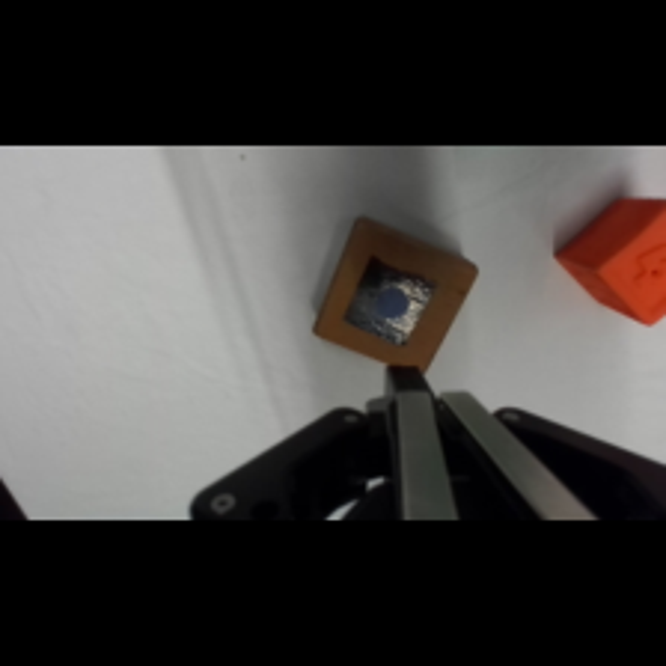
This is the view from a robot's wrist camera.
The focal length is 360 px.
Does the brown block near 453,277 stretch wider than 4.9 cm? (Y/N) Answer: Y.
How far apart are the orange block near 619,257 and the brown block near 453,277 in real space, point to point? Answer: They're about 9.9 cm apart.
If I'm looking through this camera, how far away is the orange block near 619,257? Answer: The orange block near 619,257 sits about 22.2 cm away.
